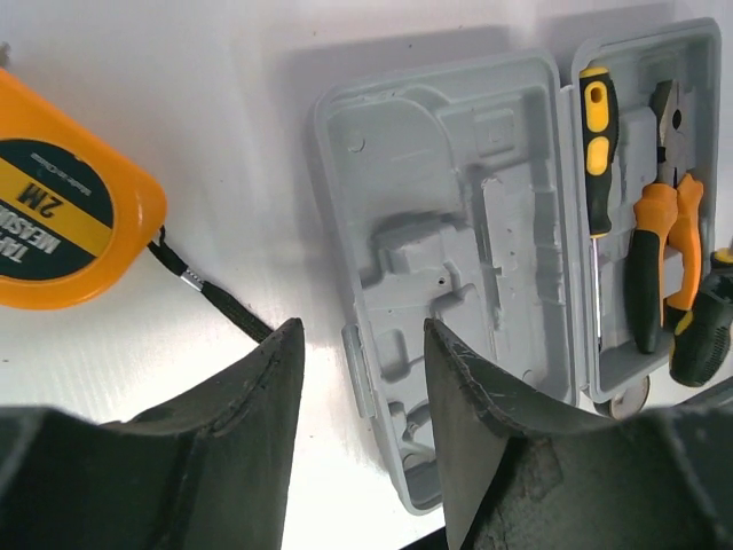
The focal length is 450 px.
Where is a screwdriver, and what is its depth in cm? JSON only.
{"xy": [599, 103], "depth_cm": 20.7}
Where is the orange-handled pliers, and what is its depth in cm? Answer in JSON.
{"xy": [668, 206], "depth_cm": 25.1}
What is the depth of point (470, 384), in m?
0.091
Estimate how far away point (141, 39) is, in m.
0.146
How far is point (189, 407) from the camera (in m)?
0.078
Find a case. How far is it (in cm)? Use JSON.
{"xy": [449, 186], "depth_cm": 20.3}
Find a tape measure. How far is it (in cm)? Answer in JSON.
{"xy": [83, 211], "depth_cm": 13.2}
